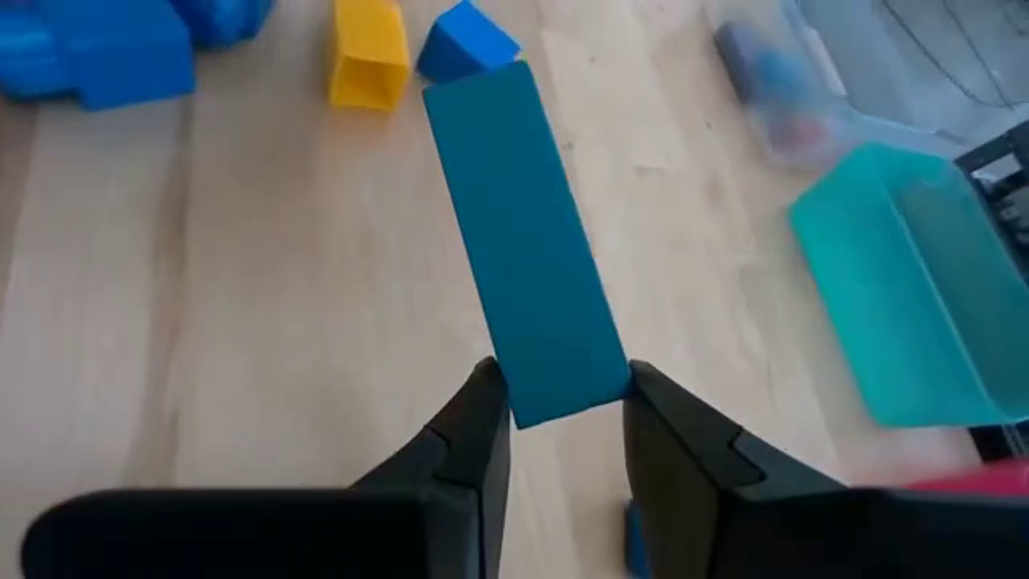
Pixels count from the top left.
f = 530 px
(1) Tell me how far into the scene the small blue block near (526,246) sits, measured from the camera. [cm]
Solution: about 10.2 cm
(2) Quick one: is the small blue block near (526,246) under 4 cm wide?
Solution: yes
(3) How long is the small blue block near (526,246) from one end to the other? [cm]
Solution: about 7.0 cm
